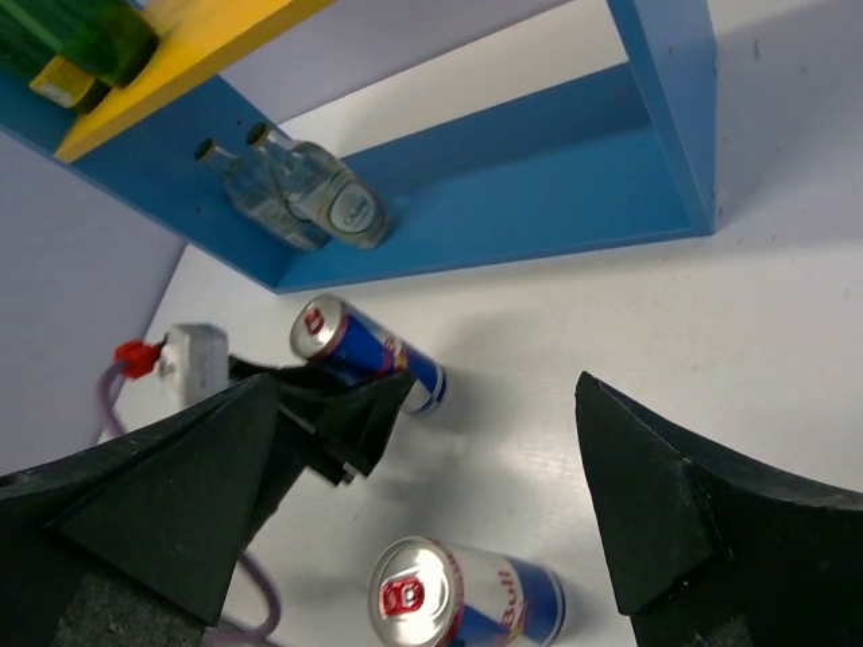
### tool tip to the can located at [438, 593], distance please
0.145m

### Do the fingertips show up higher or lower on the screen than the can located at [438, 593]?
higher

